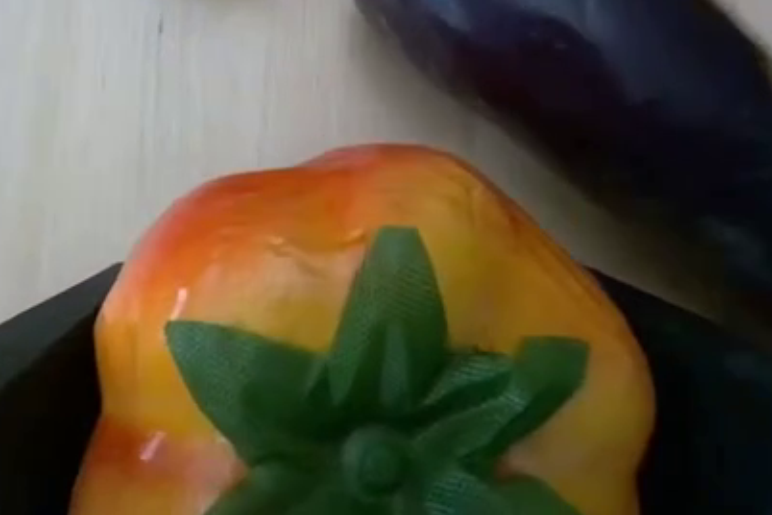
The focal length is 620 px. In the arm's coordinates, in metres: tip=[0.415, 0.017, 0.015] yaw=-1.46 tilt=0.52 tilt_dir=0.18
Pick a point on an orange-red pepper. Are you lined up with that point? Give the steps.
Orange-red pepper: pixel (373, 348)
Where the gripper would land: (356, 290)
Offset right in the image ~ -0.001 m
Offset up in the image ~ -0.006 m
Image right, in the arm's axes = (cos(yaw), sin(yaw)) = (cos(-1.46), sin(-1.46)) = (0.111, -0.994)
Image up, in the arm's axes = (-sin(yaw), cos(yaw)) = (0.994, 0.111)
Move = offset right * image right + offset up * image up = -0.001 * (0.111, -0.994) + (-0.006) * (0.994, 0.111) = (-0.006, 0.000) m
Target = tip + move = (0.415, 0.017) + (-0.006, 0.000) = (0.409, 0.017) m
Distance to move = sqrt((-0.006)**2 + 0.000**2) = 0.006 m
Lined up (within 0.02 m)? 0.006 < 0.02, so yes
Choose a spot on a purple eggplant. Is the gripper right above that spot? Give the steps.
Purple eggplant: pixel (602, 41)
Where the gripper would land: (356, 290)
Offset right in the image ~ 0.041 m
Offset up in the image ~ 0.041 m
Image right, in the arm's axes = (cos(yaw), sin(yaw)) = (cos(-1.46), sin(-1.46)) = (0.111, -0.994)
Image up, in the arm's axes = (-sin(yaw), cos(yaw)) = (0.994, 0.111)
Move = offset right * image right + offset up * image up = 0.041 * (0.111, -0.994) + 0.041 * (0.994, 0.111) = (0.045, -0.036) m
Target = tip + move = (0.415, 0.017) + (0.045, -0.036) = (0.460, -0.019) m
Distance to move = sqrt(0.045**2 + (-0.036)**2) = 0.058 m
Lined up (within 0.02 m)? 0.058 >= 0.02, so no
